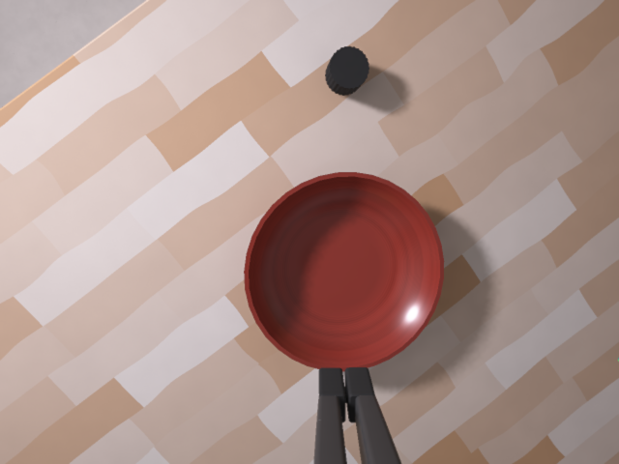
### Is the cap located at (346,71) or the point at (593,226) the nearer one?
cap located at (346,71)

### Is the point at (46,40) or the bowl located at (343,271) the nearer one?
bowl located at (343,271)

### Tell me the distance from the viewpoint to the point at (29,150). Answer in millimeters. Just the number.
243

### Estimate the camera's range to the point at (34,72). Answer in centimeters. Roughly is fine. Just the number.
108

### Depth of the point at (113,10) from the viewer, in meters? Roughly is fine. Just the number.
1.08

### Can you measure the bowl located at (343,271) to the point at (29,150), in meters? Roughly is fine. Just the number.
0.23

